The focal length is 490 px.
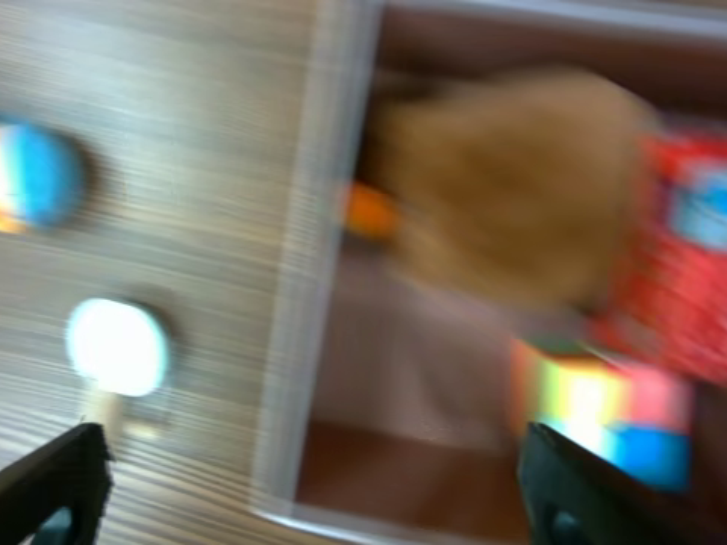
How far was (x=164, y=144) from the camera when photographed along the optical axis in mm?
252

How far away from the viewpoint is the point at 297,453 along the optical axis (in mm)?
203

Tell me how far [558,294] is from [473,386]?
9.2 centimetres

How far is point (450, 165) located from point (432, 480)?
14.2 cm

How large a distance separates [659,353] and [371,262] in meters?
0.13

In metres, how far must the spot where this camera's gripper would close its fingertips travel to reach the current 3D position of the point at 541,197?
0.12

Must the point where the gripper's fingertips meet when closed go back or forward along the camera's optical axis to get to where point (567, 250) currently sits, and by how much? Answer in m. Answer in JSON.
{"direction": "forward", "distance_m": 0.086}

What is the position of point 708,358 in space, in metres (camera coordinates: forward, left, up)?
(0.195, -0.128, -0.032)

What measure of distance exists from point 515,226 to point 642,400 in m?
0.10

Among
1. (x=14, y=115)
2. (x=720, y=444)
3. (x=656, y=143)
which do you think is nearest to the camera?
(x=656, y=143)

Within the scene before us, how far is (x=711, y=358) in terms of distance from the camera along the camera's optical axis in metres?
0.20

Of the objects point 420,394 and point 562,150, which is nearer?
point 562,150

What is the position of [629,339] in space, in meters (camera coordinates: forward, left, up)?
(0.215, -0.110, -0.028)

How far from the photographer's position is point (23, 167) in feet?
0.69

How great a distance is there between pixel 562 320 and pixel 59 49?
0.983 ft

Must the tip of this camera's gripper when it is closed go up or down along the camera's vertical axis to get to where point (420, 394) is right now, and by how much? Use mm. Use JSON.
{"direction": "down", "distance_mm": 31}

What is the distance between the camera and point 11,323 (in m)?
0.26

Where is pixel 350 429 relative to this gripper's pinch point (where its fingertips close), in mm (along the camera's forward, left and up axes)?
(172, -3, -51)

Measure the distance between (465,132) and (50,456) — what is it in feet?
0.53

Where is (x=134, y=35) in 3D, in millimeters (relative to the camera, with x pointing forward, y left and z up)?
(246, 120, 124)

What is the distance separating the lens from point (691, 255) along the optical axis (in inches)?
7.47

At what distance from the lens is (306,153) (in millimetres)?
253

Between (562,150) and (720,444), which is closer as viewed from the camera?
(562,150)

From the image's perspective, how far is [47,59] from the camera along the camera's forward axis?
247mm

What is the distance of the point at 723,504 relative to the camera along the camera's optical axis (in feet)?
0.73

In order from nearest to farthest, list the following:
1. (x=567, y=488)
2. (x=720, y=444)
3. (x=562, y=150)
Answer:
(x=567, y=488)
(x=562, y=150)
(x=720, y=444)

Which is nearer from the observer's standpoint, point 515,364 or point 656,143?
point 656,143
